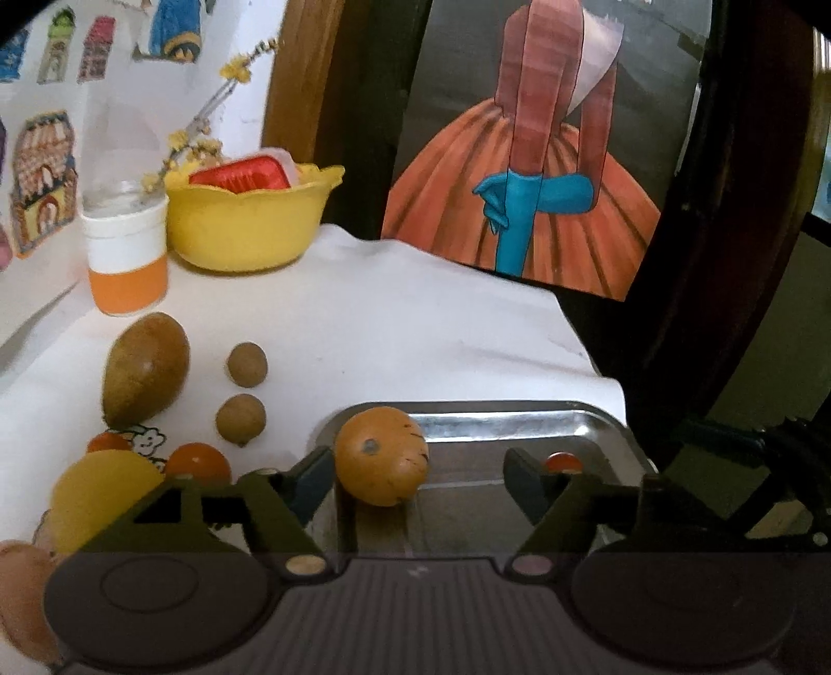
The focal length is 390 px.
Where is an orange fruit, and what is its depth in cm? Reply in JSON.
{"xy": [382, 455], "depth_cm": 17.0}
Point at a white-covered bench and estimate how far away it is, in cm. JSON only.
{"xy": [395, 333], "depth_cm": 33.0}
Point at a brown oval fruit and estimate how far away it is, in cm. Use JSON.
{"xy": [147, 367], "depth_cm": 17.4}
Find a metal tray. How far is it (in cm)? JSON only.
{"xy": [520, 418], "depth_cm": 24.4}
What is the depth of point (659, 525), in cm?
6.5
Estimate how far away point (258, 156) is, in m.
0.303
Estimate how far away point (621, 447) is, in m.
0.232
